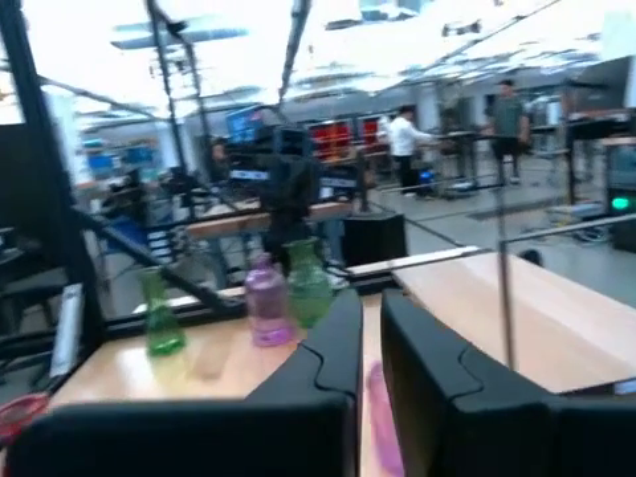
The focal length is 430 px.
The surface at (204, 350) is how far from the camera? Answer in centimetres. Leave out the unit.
63.9
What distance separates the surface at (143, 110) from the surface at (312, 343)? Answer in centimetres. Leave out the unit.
455.4
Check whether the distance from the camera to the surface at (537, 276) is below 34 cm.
No
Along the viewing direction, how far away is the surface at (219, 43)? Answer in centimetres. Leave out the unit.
407.7
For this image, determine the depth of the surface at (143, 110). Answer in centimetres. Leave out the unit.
413.9
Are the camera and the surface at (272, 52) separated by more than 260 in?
No
